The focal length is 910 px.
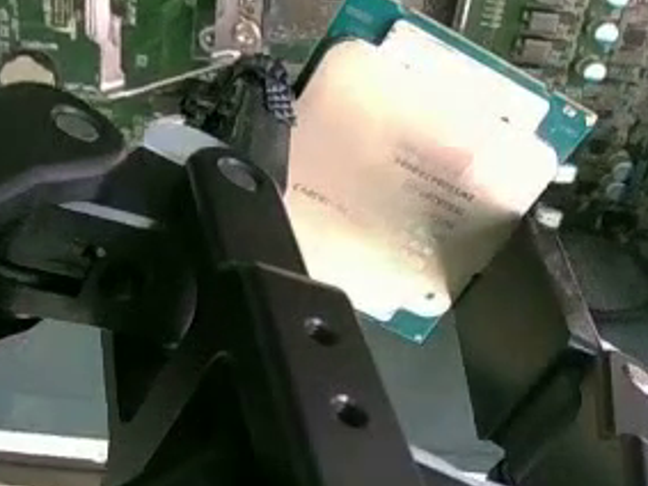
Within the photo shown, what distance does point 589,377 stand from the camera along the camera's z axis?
4.92 inches

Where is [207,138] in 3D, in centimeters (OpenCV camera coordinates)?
(-1.7, -1.5, 13.1)

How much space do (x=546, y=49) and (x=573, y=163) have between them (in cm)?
5.2

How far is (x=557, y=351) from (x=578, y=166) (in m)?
0.242

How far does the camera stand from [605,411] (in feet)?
0.377

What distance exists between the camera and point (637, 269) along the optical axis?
35.6 cm

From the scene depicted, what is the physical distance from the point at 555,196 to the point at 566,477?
25.3cm

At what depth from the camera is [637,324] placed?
0.326 meters

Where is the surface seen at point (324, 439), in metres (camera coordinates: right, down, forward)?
(0.000, 0.016, 0.076)

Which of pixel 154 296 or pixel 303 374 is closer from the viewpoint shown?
pixel 303 374

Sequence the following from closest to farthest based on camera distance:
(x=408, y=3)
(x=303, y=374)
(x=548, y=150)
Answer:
(x=303, y=374) → (x=548, y=150) → (x=408, y=3)

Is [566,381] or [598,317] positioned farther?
[598,317]

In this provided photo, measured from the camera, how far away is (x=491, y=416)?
5.53 inches

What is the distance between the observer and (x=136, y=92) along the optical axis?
341 millimetres

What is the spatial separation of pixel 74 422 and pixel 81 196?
0.147 metres

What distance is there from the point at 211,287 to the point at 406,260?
0.223 ft

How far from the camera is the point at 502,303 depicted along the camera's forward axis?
15.2cm

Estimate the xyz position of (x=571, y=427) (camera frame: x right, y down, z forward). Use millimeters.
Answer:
(33, 25, 121)

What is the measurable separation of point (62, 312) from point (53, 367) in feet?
0.523

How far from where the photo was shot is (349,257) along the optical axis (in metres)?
0.160

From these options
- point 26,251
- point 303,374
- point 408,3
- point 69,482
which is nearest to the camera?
point 303,374

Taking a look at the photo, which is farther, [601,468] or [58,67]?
[58,67]

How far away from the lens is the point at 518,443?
0.131 meters
